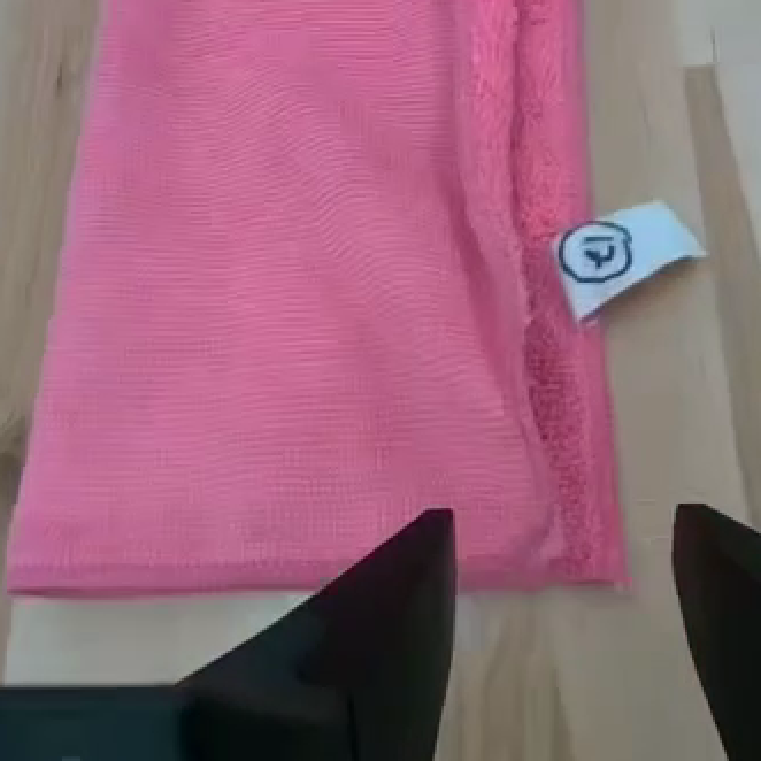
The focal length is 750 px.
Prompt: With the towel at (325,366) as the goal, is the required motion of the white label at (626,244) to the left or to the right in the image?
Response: left

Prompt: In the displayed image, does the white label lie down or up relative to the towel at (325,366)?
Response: up

